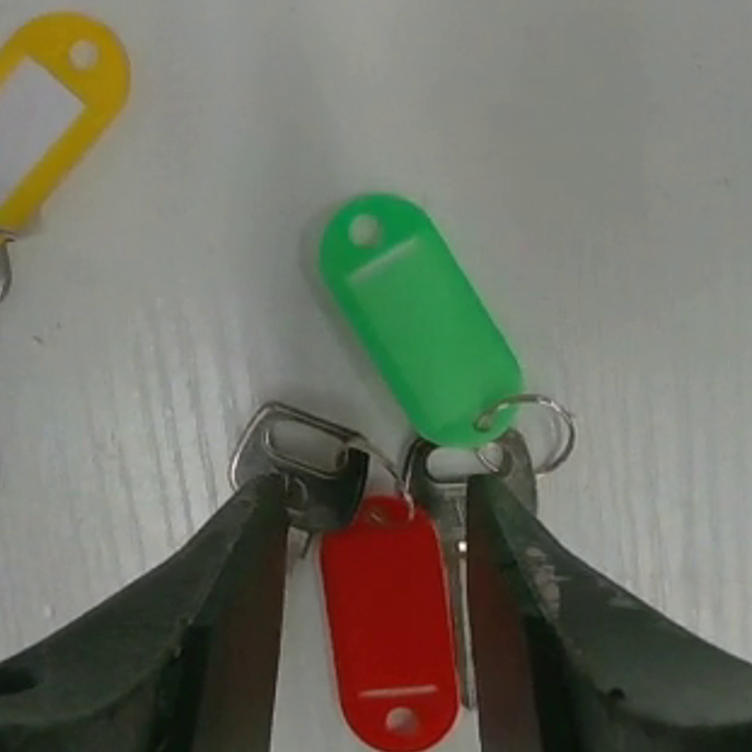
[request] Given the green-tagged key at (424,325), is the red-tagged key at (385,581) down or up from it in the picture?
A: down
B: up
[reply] A
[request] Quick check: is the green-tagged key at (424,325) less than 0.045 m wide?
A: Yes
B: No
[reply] A
